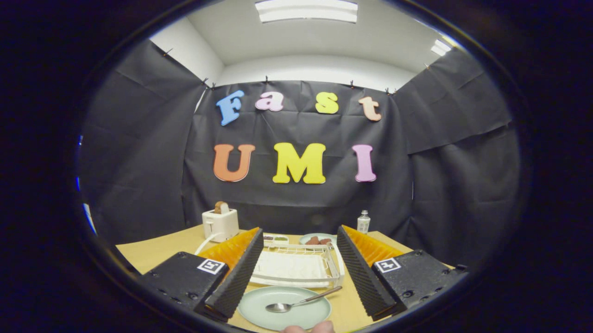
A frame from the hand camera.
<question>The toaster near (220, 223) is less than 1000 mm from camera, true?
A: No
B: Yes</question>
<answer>B</answer>
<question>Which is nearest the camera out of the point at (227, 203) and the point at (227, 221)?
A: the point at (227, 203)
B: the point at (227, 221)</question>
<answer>B</answer>
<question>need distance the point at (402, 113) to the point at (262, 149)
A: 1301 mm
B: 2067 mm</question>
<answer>A</answer>
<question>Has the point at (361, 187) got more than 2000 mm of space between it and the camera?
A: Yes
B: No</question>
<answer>B</answer>
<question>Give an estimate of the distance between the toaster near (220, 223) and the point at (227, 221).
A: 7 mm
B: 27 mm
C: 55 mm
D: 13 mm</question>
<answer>C</answer>
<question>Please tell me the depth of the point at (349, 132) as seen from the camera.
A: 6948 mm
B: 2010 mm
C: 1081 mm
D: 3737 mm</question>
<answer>C</answer>
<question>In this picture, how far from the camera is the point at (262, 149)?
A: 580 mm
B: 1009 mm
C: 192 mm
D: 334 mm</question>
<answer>B</answer>
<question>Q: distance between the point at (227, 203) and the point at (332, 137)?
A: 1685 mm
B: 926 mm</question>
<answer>B</answer>
